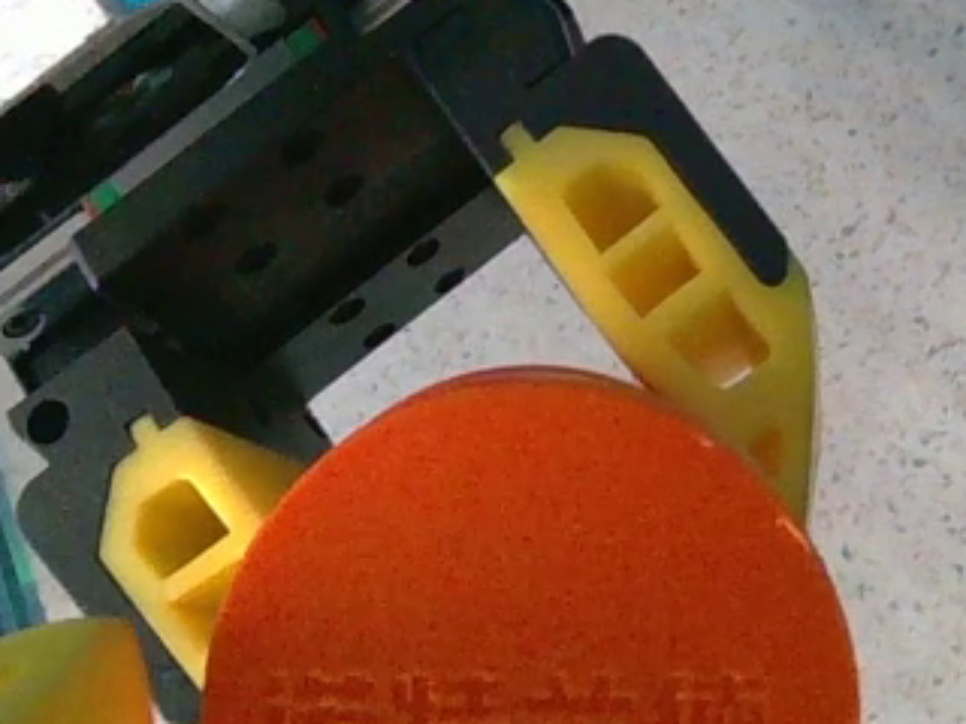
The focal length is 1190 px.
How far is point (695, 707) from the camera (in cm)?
8.6
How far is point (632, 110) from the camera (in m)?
0.152
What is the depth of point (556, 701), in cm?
8.5
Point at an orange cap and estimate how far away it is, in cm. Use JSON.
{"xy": [532, 701], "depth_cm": 8.5}
